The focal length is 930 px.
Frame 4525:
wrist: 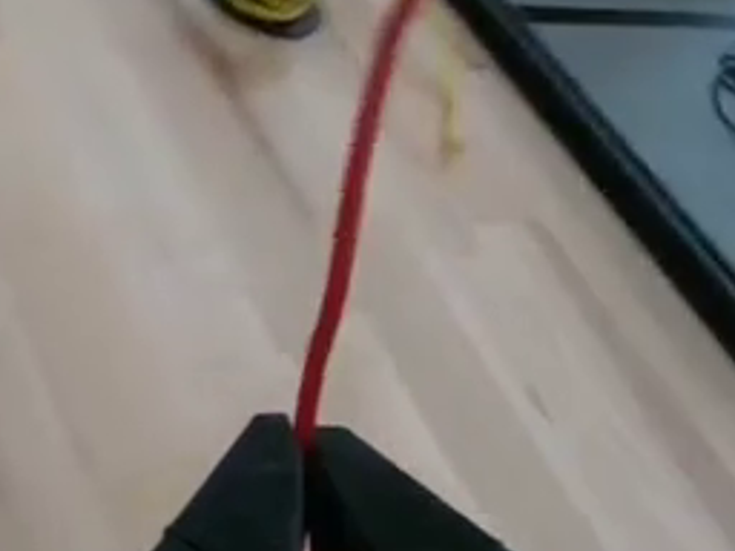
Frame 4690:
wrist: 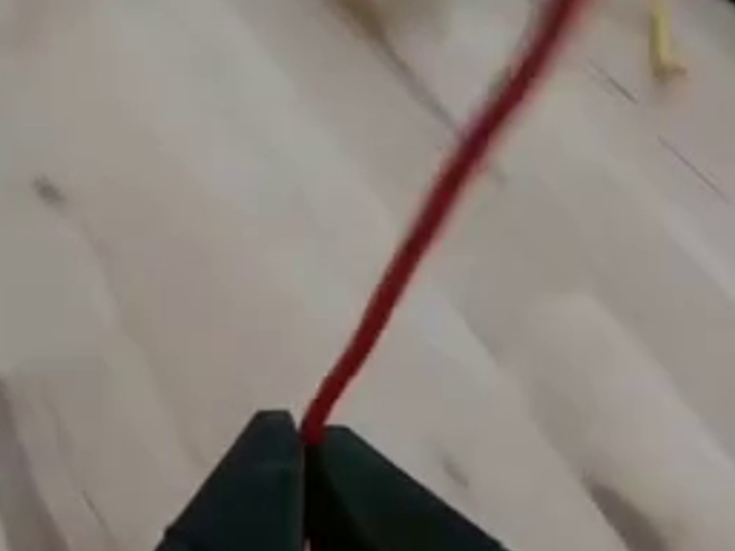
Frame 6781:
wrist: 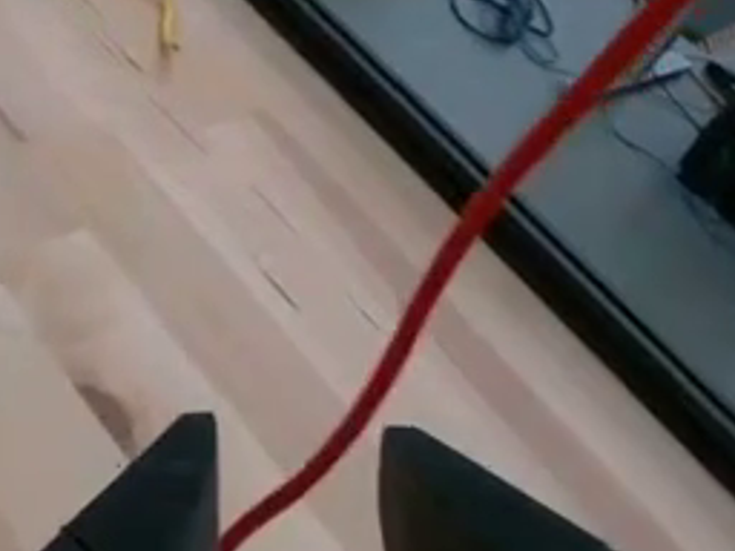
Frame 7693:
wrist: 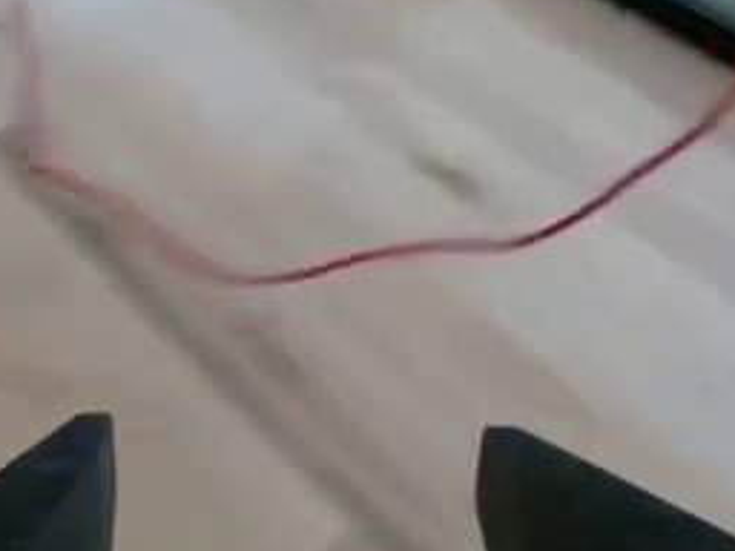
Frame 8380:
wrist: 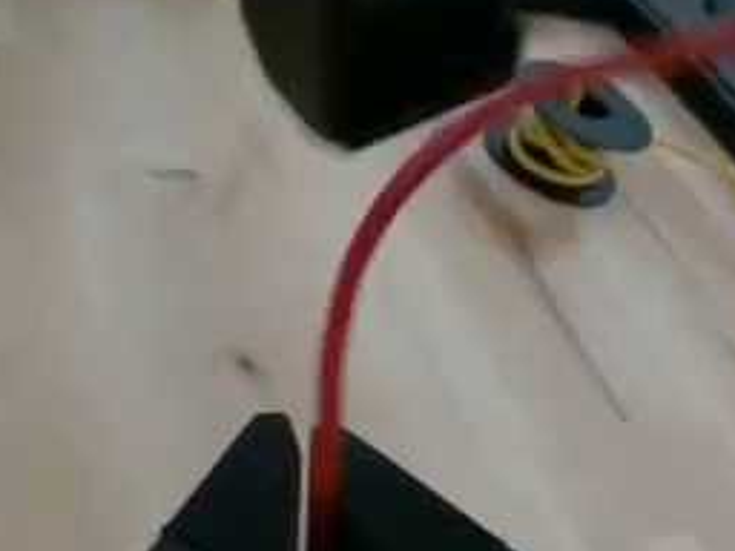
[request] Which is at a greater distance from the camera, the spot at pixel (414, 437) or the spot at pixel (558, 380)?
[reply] the spot at pixel (558, 380)
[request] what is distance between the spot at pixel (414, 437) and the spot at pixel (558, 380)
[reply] ~7 cm
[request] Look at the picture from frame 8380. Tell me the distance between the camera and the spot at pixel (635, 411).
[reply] ~36 cm
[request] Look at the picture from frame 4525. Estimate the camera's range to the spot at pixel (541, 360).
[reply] ~40 cm
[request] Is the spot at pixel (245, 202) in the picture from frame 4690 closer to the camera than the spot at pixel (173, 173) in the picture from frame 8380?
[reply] yes
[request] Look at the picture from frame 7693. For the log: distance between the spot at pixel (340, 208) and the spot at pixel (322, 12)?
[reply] ~14 cm
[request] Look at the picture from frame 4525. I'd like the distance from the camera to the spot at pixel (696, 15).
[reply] ~283 cm
